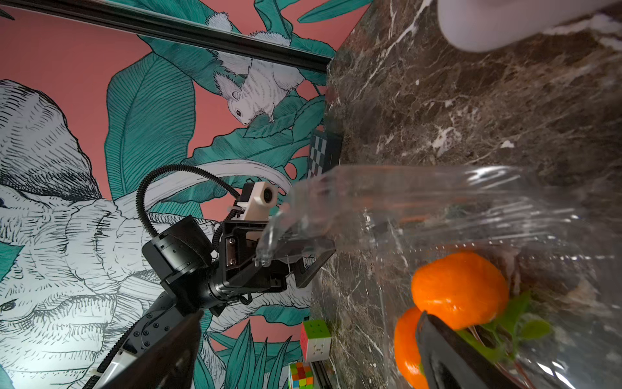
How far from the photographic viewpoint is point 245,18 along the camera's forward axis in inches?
19.32

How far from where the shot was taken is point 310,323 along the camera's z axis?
20.12 inches

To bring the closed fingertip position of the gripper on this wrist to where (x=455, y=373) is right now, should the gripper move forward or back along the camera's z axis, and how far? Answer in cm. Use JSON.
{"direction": "back", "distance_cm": 2.3}

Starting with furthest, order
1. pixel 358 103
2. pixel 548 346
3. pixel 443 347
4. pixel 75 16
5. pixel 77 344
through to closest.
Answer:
pixel 77 344, pixel 75 16, pixel 358 103, pixel 548 346, pixel 443 347

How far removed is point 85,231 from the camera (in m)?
0.524

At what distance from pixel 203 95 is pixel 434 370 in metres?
0.657

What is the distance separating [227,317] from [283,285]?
433mm

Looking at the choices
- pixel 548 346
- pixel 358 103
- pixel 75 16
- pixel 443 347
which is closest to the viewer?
pixel 443 347

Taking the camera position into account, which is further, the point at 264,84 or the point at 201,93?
the point at 264,84

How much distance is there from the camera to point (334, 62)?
1.745 ft

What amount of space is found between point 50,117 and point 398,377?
0.820 metres

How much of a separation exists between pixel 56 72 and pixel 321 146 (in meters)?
0.611

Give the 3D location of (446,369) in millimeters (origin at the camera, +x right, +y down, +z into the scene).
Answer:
(49, 56, 77)

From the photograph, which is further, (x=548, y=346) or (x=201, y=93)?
(x=201, y=93)

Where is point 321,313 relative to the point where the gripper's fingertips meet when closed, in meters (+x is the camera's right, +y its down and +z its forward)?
(0.034, 0.219, 0.458)

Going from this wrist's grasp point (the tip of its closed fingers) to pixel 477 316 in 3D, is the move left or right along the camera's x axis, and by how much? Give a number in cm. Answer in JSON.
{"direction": "right", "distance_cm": 11.1}

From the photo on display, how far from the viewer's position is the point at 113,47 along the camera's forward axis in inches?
20.04

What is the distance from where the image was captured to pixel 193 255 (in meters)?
0.279

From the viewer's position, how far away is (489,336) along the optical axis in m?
0.169

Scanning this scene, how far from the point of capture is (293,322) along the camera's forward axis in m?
0.691

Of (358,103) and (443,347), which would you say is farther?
(358,103)

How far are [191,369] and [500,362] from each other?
215 mm

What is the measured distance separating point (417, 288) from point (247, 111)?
0.573 m

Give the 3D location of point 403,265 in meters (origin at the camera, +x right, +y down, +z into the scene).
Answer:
(0.121, 0.077, 0.276)

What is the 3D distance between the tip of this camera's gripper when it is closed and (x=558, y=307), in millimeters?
167

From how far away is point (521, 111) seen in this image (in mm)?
163

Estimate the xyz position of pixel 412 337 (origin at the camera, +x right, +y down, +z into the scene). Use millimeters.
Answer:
(85, 105, 178)
